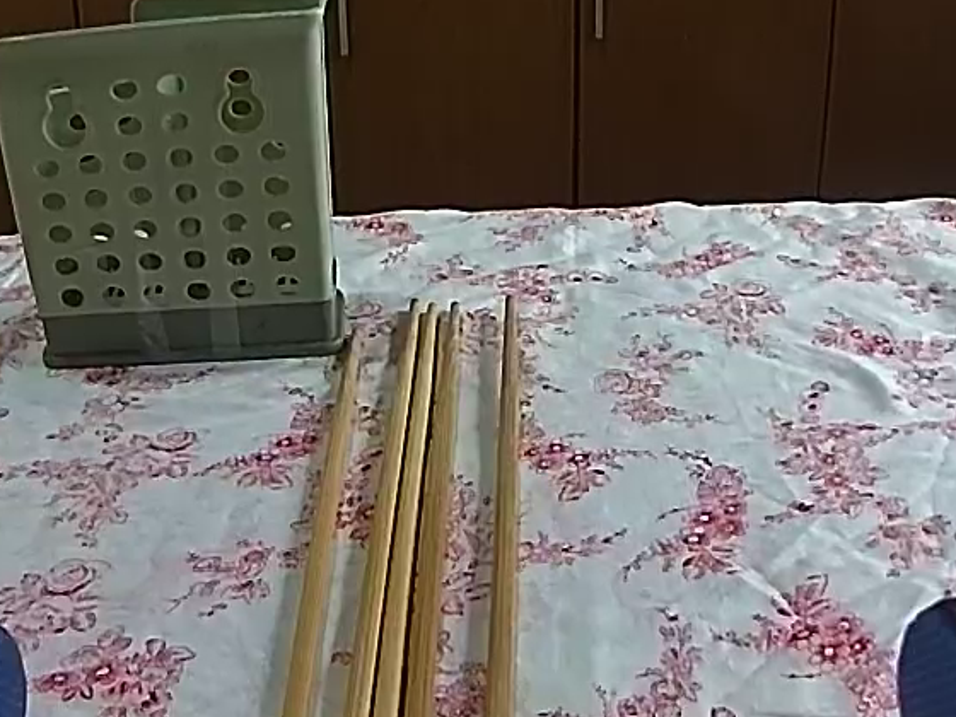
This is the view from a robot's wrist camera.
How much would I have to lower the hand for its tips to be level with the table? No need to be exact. About 125 mm.
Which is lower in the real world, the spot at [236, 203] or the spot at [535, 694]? The spot at [535, 694].
